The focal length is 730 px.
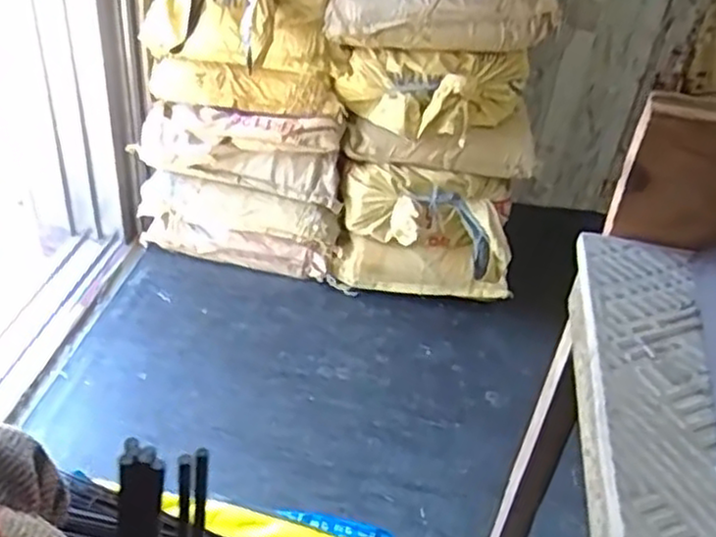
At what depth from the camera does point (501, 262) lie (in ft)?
5.194

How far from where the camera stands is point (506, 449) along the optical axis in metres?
1.412

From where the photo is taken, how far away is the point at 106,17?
5.154 feet

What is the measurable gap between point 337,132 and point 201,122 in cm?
30.0

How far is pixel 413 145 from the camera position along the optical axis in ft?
5.097

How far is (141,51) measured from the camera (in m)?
1.631

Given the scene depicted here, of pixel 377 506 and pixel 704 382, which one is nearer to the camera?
pixel 704 382

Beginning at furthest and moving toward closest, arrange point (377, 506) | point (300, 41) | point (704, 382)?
point (300, 41) > point (377, 506) > point (704, 382)

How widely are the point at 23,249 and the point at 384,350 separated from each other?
1.316 meters

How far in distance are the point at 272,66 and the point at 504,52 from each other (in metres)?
0.481

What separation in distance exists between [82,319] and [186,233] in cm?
33.1

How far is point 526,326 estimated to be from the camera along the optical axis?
1.686 meters

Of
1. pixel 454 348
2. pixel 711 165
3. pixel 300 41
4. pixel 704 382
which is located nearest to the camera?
pixel 704 382

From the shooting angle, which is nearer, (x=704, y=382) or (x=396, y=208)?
(x=704, y=382)

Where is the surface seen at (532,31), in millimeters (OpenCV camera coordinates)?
(333, -451, 1461)

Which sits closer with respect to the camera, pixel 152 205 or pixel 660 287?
pixel 660 287

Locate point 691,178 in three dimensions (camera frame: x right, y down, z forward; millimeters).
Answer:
(212, -56, 480)

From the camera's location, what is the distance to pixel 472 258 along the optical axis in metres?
1.697

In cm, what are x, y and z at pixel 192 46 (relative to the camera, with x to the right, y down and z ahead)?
(-35.4, -47.2, 159.9)

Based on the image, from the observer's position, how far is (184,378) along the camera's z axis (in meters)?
1.483

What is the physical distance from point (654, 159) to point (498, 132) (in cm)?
115.5

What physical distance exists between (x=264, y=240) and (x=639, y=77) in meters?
1.134

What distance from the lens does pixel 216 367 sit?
1522 mm
